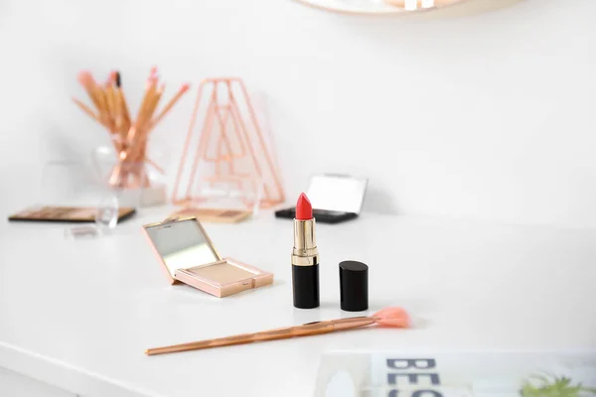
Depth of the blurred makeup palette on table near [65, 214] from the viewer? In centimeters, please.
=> About 107.5cm
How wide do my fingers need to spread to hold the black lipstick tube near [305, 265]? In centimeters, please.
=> About 1.8cm
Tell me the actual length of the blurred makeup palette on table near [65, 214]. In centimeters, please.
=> About 12.7cm
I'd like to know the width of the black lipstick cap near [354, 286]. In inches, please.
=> About 0.8in
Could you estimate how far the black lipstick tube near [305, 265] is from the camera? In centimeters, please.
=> About 75.2cm
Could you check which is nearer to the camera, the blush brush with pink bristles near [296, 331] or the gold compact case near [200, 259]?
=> The blush brush with pink bristles
